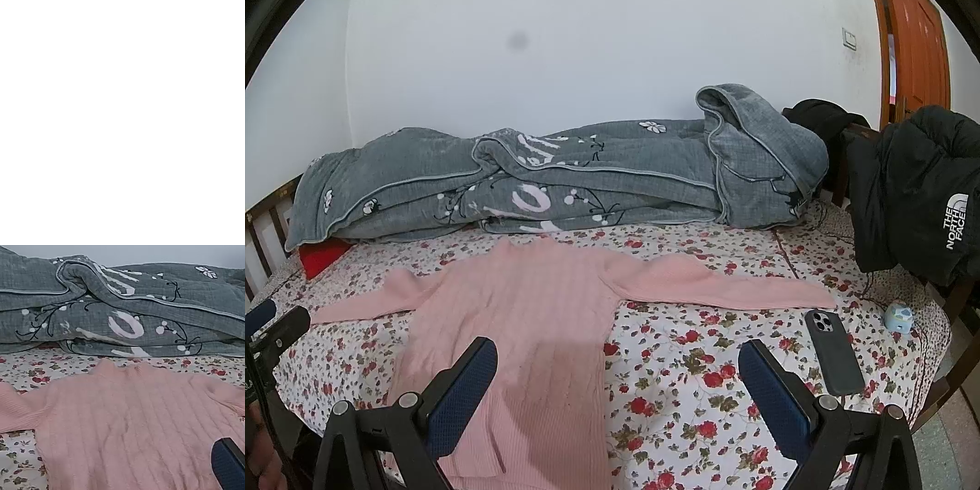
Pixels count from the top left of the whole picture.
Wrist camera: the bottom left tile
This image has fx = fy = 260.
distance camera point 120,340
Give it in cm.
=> The depth is 67.4cm.
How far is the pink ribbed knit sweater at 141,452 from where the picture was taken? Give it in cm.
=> Roughly 37.9cm.
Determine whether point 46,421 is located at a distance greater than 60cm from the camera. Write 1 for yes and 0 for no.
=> 0
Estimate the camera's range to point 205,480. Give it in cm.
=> Close to 32.0cm.
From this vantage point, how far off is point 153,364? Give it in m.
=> The depth is 0.661m.
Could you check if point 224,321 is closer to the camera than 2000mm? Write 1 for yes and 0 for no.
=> 1
